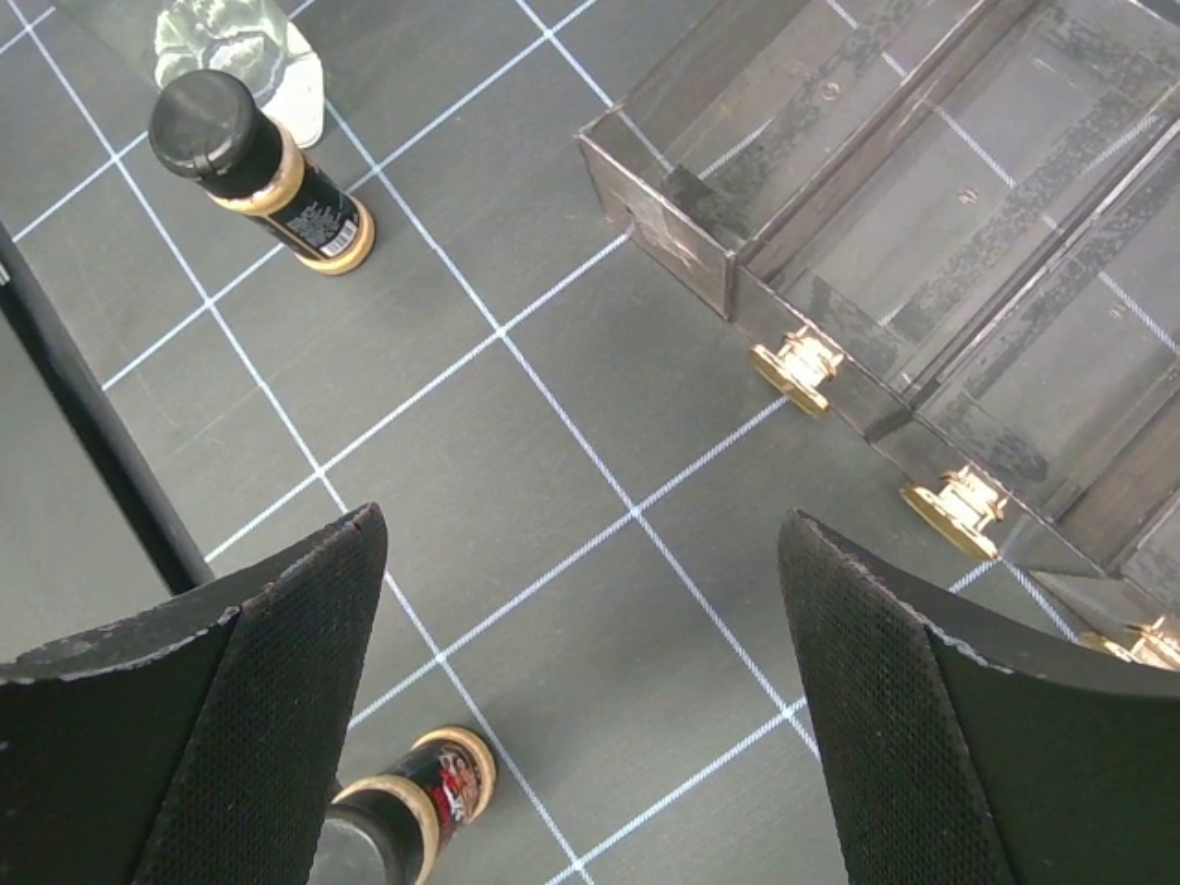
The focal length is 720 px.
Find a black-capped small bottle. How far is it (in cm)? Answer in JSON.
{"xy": [211, 137], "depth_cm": 25.1}
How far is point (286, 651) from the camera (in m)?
0.102
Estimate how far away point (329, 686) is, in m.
0.118
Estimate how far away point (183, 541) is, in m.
0.350
